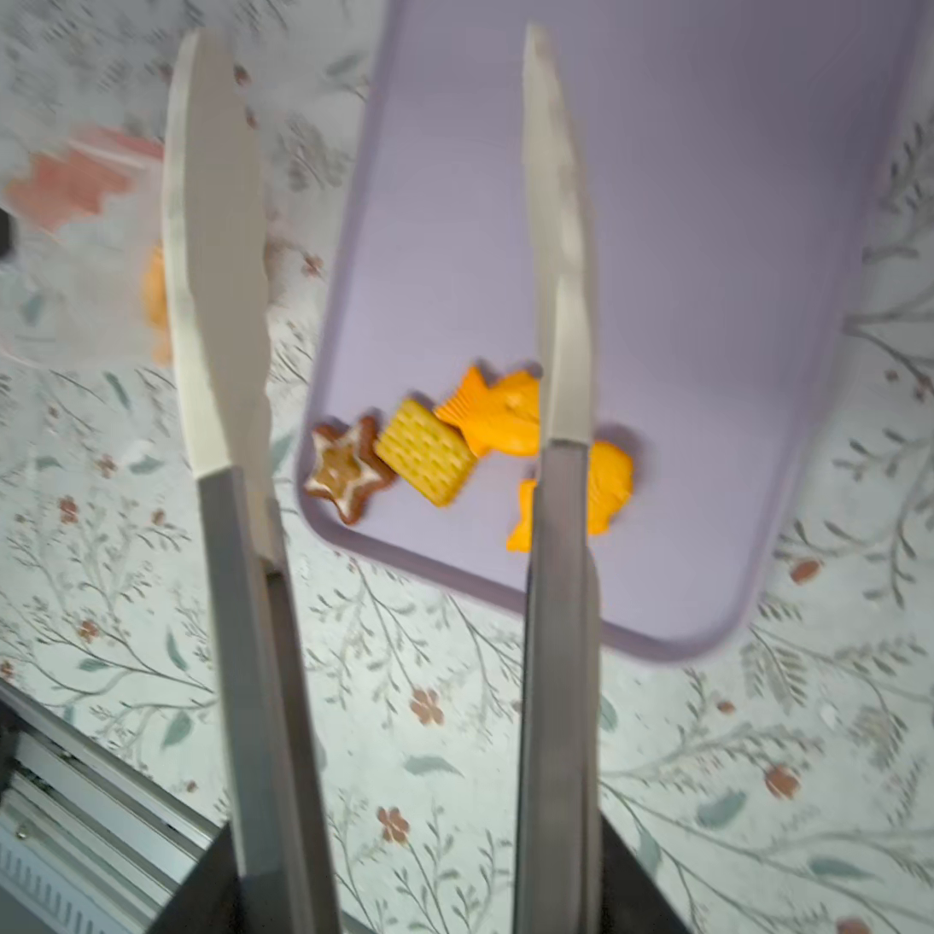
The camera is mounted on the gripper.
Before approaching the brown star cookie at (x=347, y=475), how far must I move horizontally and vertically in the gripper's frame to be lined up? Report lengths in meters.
0.037 m to the left and 0.029 m down
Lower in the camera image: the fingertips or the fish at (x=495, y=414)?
the fingertips
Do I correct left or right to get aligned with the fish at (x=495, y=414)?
right
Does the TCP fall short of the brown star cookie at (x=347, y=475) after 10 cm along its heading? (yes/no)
yes
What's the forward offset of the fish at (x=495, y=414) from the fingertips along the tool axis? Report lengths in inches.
7.3 in
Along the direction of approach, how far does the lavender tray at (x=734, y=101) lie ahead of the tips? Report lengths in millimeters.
219 mm
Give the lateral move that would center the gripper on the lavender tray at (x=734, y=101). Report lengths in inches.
5.1 in to the right
